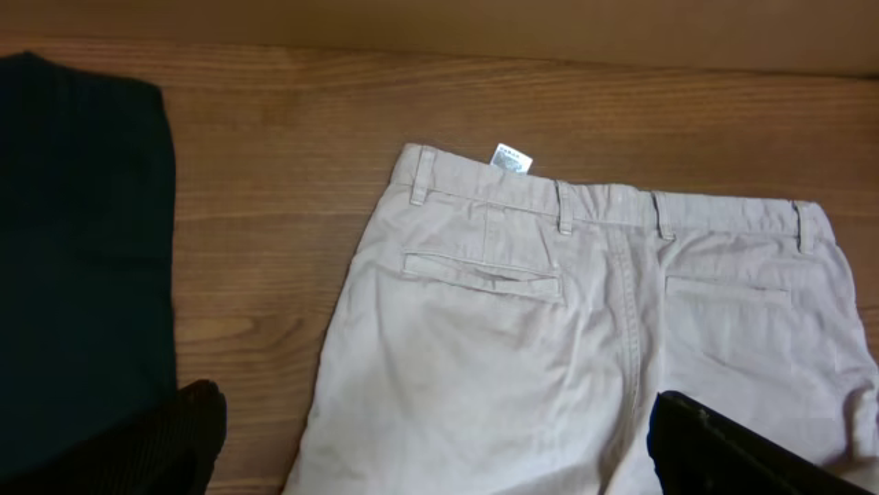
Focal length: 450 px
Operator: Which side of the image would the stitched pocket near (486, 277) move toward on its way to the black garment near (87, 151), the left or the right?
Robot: left
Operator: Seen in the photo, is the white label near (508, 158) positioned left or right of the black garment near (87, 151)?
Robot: right
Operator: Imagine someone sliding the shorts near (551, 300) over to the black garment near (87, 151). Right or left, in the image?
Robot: left
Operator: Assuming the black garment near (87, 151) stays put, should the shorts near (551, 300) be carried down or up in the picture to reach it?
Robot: up
